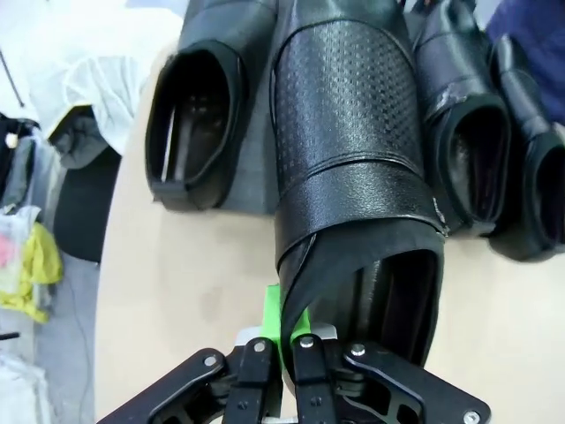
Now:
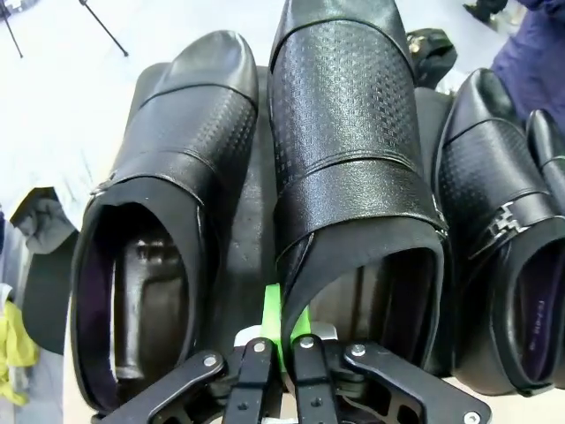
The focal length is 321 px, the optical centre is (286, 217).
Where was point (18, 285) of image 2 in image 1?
[46, 207]
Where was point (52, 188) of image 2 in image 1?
[90, 106]
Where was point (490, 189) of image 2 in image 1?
[442, 74]
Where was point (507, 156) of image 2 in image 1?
[459, 56]
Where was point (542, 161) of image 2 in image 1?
[500, 70]
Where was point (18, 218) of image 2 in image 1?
[56, 136]
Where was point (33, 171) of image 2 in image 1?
[73, 91]
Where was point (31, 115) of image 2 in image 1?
[74, 41]
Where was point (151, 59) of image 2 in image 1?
out of view
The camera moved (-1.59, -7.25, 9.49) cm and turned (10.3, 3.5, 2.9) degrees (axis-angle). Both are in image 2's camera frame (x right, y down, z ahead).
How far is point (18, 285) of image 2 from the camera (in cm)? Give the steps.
In image 1: (46, 207)
Lens distortion: too large to triangulate
Estimated depth ≈ 105.0 cm
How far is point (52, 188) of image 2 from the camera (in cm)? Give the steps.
In image 1: (90, 106)
Lens distortion: too large to triangulate
Estimated depth ≈ 65.8 cm
